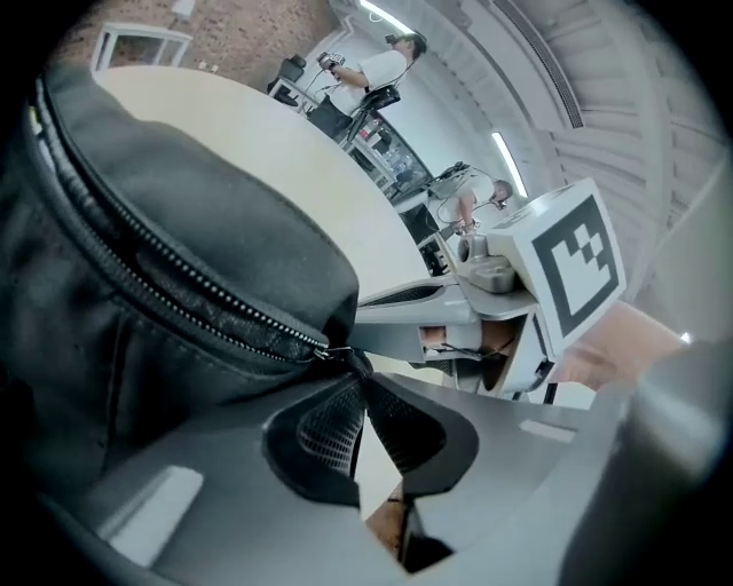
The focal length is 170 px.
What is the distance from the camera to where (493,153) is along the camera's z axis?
249.4 centimetres

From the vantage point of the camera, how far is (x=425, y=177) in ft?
12.17

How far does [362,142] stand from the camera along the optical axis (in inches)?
62.43

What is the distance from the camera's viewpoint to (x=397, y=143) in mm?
3212

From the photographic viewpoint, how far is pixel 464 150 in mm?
2914
